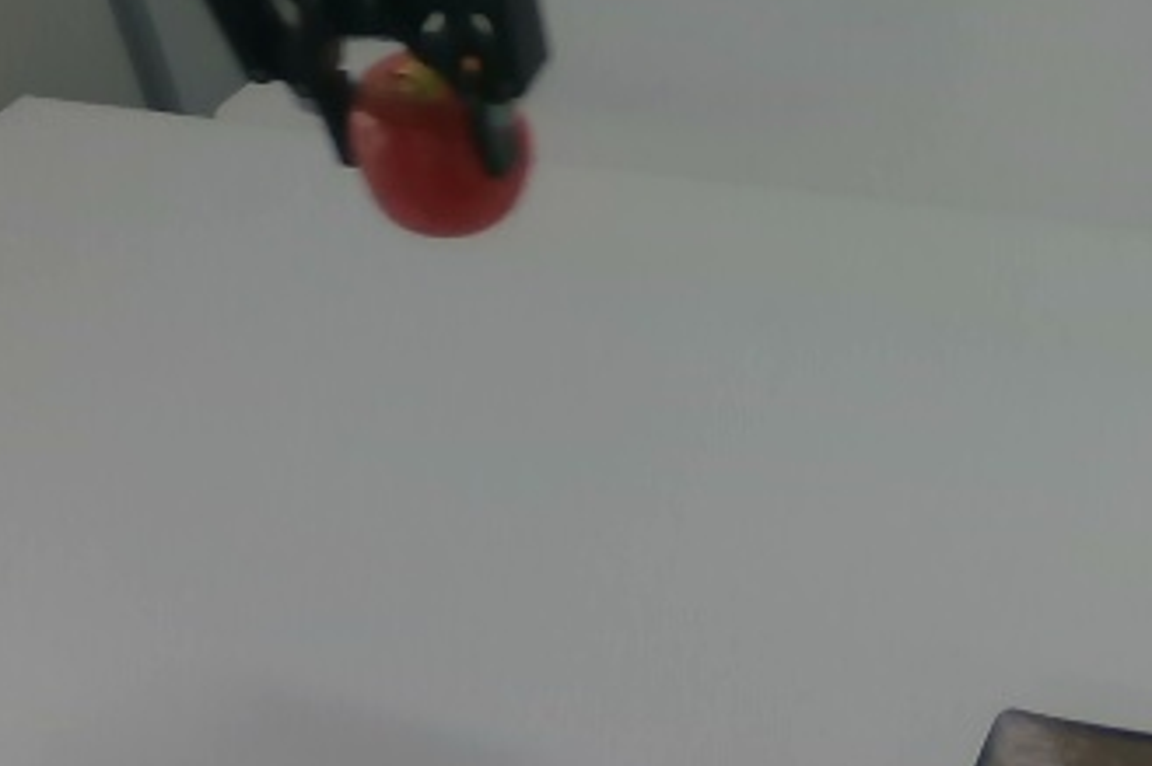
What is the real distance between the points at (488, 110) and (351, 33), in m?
0.062
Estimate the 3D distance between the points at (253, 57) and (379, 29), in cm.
6.7
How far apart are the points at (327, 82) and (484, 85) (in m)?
0.082
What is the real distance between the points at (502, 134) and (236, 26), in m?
0.117
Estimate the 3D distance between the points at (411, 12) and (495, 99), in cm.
5.1
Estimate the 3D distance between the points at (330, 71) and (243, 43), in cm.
3.8
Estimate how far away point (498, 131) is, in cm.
86.4
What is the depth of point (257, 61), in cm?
87.6
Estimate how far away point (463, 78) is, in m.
0.842
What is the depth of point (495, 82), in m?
0.845
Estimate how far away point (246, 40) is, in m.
0.869
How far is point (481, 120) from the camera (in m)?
0.857
